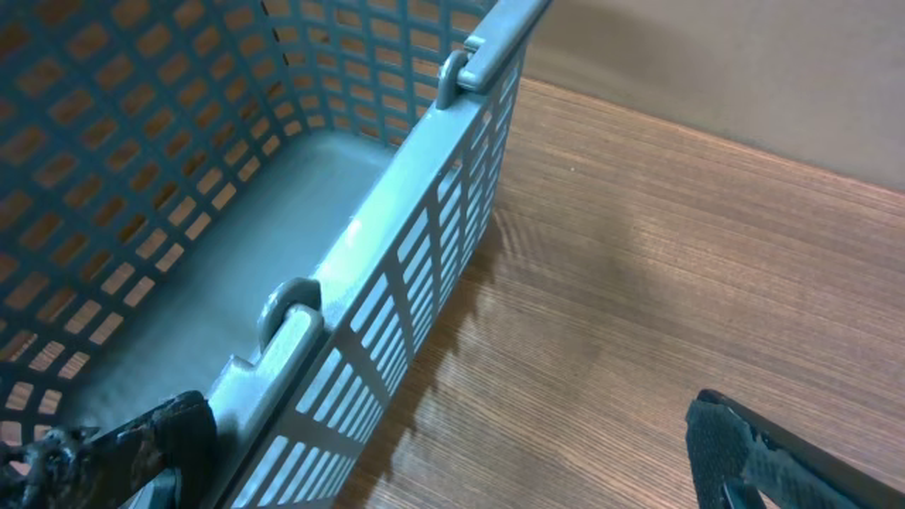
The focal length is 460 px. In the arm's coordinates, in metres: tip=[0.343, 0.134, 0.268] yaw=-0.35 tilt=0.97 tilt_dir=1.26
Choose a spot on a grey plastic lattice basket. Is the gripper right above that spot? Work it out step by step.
Grey plastic lattice basket: at (180, 99)
Where the gripper would land: (475, 485)
Gap right in the image ≈ -0.222 m
Gap up in the image ≈ 0.261 m
Image right, in the arm's axes = (cos(yaw), sin(yaw)) = (cos(-0.35), sin(-0.35)) = (0.939, -0.343)
Image up, in the arm's axes = (-sin(yaw), cos(yaw)) = (0.343, 0.939)
Move = gap right × image right + gap up × image up = -0.222 × (0.939, -0.343) + 0.261 × (0.343, 0.939) = (-0.119, 0.321) m
New position = tip + move = (0.343, 0.134) + (-0.119, 0.321) = (0.224, 0.455) m
Length of the move = √((-0.119)² + 0.321²) = 0.342 m
Lined up (within 0.02 m)? 0.342 ≥ 0.02, so no
